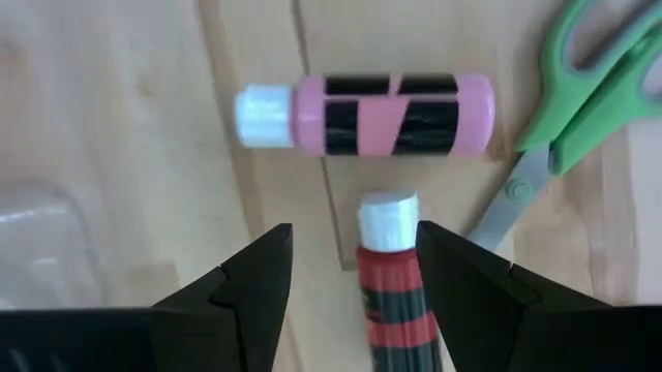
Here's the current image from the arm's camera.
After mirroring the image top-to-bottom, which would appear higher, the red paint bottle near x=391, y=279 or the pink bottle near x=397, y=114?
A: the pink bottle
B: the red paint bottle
B
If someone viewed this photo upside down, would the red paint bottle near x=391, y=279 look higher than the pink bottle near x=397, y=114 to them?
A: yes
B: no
A
